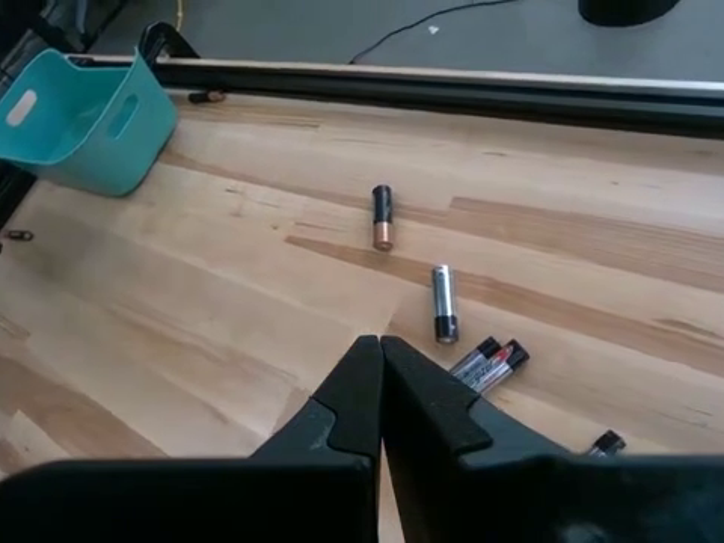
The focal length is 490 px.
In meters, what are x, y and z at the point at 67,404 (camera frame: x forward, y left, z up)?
(0.401, 0.249, -0.112)

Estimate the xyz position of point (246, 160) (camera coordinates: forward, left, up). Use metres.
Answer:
(0.454, 0.108, 0.103)

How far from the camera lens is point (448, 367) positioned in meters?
0.30

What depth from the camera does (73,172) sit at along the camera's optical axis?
1.441 feet

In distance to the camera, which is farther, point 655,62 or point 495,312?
point 655,62

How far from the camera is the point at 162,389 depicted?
0.37 meters

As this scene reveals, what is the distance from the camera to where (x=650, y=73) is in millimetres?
1339

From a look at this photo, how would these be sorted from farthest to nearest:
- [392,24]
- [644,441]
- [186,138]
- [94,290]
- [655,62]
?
[392,24] → [655,62] → [186,138] → [94,290] → [644,441]

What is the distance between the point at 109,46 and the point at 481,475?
3.15 m

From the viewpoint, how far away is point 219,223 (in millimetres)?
429

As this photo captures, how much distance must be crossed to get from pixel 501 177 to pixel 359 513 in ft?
1.10

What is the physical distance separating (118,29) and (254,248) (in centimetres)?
288.8

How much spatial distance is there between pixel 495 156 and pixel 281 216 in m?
0.17

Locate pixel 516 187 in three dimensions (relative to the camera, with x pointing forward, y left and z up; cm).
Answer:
(33.8, -10.4, 5.7)

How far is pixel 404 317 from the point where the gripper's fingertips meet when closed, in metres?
0.22

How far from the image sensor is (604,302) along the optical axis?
0.935 feet

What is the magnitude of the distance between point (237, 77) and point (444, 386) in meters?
0.50

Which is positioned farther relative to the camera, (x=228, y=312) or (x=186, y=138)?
(x=186, y=138)

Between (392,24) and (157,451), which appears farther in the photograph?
(392,24)

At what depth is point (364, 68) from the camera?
42.7 centimetres

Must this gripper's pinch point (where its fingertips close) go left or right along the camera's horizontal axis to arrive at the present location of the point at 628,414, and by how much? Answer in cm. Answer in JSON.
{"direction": "right", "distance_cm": 13.0}

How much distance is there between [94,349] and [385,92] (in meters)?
0.33

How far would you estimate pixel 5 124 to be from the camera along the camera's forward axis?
53.0 centimetres

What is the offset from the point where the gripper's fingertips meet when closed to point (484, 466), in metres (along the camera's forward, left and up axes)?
(-0.054, -0.008, -0.003)

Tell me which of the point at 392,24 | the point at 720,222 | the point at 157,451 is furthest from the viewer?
the point at 392,24

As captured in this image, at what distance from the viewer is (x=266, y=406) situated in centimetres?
33.3

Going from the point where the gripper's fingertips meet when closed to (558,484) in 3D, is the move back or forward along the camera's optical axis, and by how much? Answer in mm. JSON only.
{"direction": "back", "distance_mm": 71}
